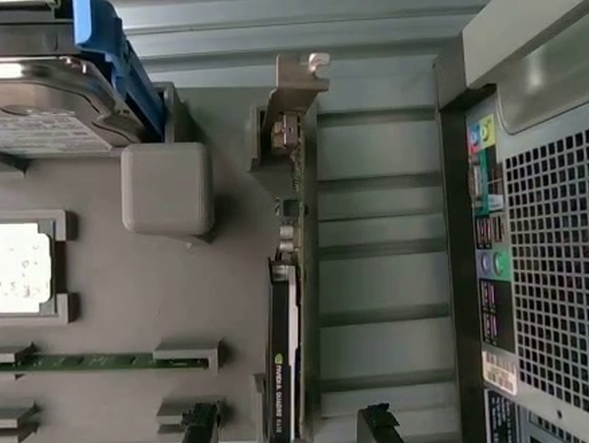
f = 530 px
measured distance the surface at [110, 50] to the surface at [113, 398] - 0.211 m
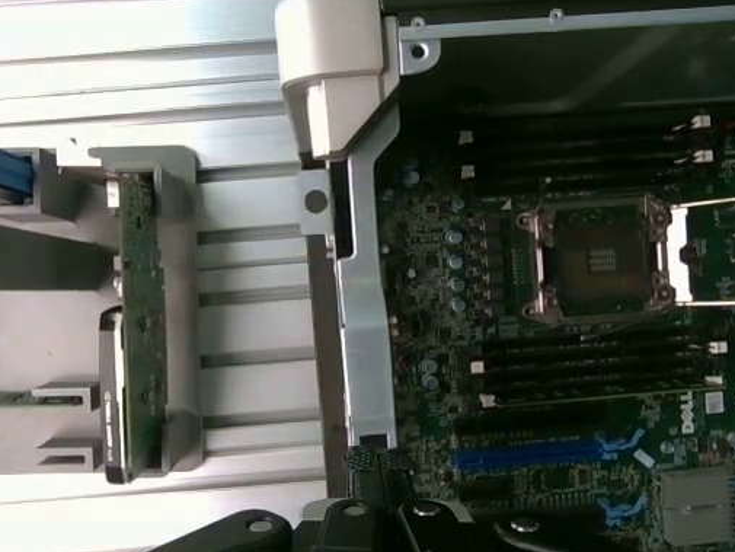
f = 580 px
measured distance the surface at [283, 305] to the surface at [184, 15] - 0.197 m
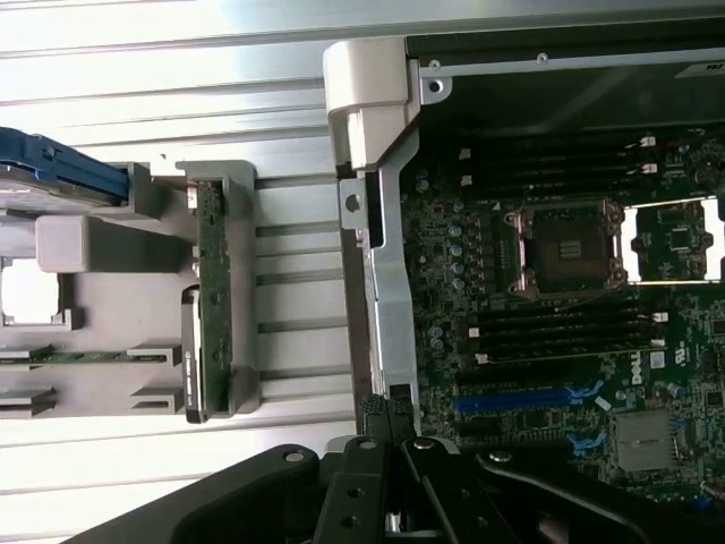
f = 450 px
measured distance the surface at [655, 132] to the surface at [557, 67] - 0.196 m
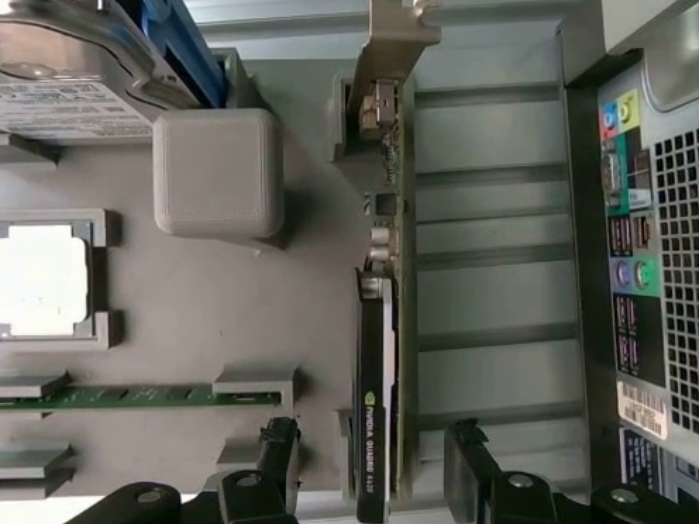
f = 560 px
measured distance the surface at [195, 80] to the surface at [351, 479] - 0.165 m
